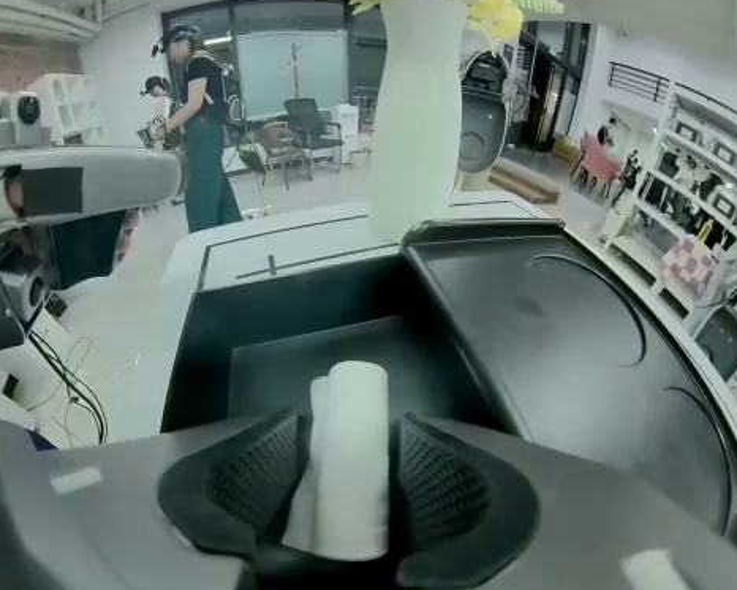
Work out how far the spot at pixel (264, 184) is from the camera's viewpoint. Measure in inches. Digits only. 105.9
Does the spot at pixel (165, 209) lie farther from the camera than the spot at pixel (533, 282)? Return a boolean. True
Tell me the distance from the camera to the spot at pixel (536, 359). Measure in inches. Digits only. 3.4
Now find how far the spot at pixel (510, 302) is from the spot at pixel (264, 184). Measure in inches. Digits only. 127.4
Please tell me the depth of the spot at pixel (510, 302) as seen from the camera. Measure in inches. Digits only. 4.2
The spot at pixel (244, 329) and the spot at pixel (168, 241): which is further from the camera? spot at pixel (168, 241)
